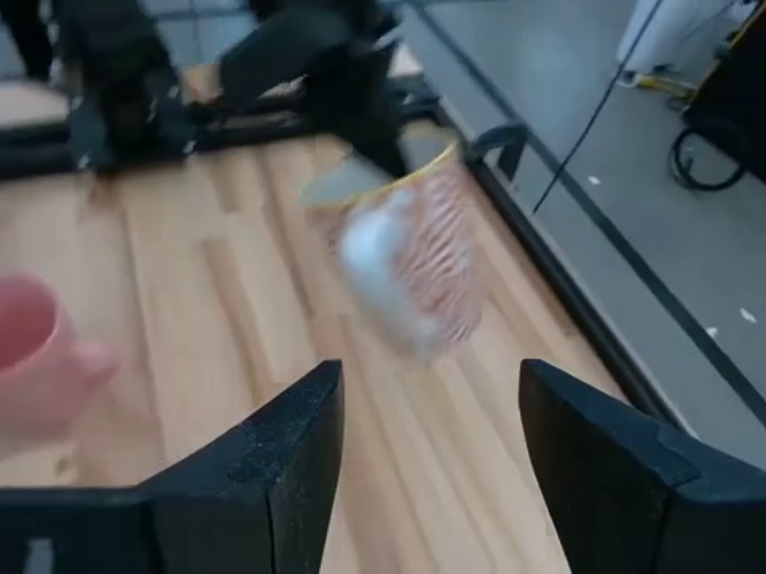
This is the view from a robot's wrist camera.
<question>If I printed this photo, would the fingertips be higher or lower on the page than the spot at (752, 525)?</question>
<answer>In the photo, the fingertips appear higher than the spot at (752, 525).</answer>
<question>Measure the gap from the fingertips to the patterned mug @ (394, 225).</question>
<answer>It's 13.3 cm.</answer>
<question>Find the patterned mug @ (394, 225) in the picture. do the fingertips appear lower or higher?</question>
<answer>In the picture, the fingertips appear lower than the patterned mug @ (394, 225).</answer>
